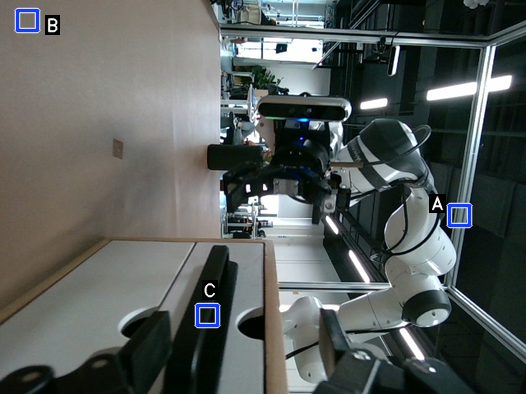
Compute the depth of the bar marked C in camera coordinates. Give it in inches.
About 7.2 inches.
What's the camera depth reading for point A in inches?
Its depth is about 61.3 inches.
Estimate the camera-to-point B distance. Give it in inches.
I'd say 10.1 inches.
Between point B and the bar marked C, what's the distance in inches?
That's roughly 10.8 inches.
